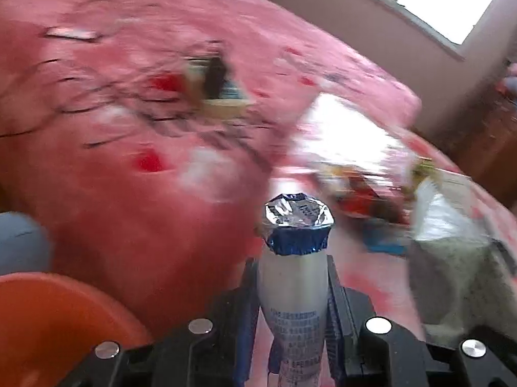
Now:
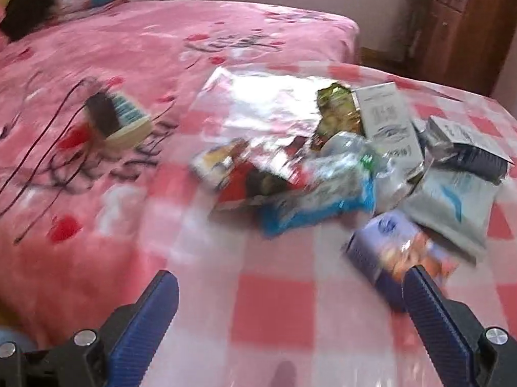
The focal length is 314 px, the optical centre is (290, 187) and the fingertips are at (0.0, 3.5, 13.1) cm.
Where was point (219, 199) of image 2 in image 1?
[338, 207]
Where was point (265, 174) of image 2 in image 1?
[390, 205]
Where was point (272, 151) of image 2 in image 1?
[382, 188]
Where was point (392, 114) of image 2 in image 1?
[460, 200]
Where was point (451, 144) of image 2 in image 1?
[493, 240]
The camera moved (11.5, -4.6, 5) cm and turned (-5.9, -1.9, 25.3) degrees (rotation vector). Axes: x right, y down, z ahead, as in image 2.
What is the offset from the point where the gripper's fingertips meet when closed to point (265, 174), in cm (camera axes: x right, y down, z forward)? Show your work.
In image 1: (390, 205)
Lens distortion: small
Without the rotation = (390, 205) rotated by (5.9, 1.9, -25.3) degrees = (393, 126)
Disparity in x = 393 - 265 = 128 px
Pixels from centre = 393 - 290 = 103 px
Depth = (focal length * move right - pixels from centre * move ahead) / disparity = (314 * 11.5 - 103 * 5) / 128 = (3611 - 515) / 128 = 3096 / 128 = 24.2 cm
Right of the camera = (x - centre x) * depth / focal length = (265 - 290) * 24.2 / 314 = -1.9 cm
Down from the camera = (y - centre y) * depth / focal length = (174 - 187) * 24.2 / 314 = -1.0 cm
Offset = (right, down, depth) - fingertips = (-1.9, -1.0, 24.2) - (0.0, 3.5, 13.1) = (-1.9, -4.5, 11.1) cm
Between the fingers? no
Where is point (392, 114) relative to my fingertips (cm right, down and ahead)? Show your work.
In image 1: (460, 200)
Lens distortion: too large to triangulate
Depth by eye ~ 33.4 cm
Right of the camera ~ 11.6 cm
Down from the camera ~ -8.2 cm
Offset = (right, down, depth) - fingertips = (11.6, -8.2, 33.4) - (0.0, 3.5, 13.1) = (11.6, -11.7, 20.3) cm
Between the fingers? no
